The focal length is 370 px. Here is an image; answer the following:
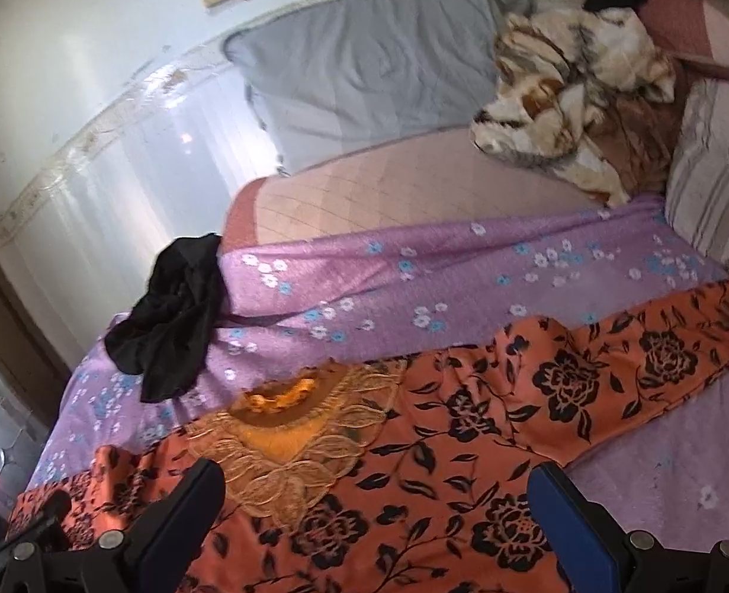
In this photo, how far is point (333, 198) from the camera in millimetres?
611

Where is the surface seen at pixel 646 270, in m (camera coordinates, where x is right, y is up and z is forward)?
(0.413, 0.057, 0.419)

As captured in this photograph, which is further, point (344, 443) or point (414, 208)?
point (414, 208)

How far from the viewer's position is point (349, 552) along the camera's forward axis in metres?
0.241

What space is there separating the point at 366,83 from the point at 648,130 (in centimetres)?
53.2

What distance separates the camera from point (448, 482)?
27.6cm

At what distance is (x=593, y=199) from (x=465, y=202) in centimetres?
24.3

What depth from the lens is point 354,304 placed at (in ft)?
1.800

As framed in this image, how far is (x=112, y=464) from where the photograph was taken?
360mm

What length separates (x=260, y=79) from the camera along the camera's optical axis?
0.628 metres

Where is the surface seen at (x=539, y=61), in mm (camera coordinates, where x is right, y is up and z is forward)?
(322, 468, 534)

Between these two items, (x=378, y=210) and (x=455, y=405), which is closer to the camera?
(x=455, y=405)

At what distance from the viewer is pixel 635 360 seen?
0.299 metres

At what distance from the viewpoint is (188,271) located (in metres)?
0.712

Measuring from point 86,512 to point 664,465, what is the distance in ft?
2.280

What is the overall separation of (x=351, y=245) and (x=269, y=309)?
0.189 metres

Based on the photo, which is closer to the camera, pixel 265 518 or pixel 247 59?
pixel 265 518

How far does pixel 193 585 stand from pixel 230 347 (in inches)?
15.22

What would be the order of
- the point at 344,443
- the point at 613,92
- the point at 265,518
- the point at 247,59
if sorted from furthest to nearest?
the point at 247,59, the point at 613,92, the point at 344,443, the point at 265,518

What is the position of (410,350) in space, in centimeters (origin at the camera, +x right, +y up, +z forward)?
(5.8, -6.7, 44.9)

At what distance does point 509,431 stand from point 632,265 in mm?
353

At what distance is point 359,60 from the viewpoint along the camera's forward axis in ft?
2.020

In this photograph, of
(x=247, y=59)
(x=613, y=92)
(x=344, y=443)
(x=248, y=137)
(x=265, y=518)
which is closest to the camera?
(x=265, y=518)
